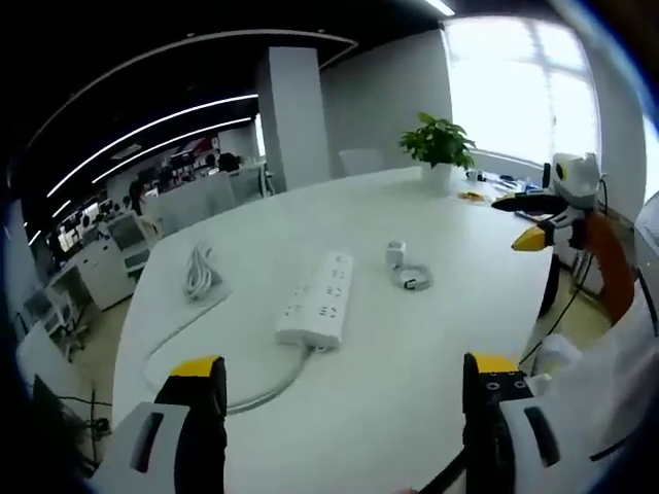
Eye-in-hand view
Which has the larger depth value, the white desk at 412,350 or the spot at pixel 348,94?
The farther one is the spot at pixel 348,94.
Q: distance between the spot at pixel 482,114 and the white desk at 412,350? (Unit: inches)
It comes to 96.6 inches.
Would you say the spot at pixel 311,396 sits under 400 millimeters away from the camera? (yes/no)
Yes.
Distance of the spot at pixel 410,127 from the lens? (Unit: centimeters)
About 232.8 centimeters from the camera.
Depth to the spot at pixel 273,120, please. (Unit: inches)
The spot at pixel 273,120 sits about 94.6 inches away.
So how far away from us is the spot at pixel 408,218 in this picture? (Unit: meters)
It's roughly 0.635 meters from the lens.
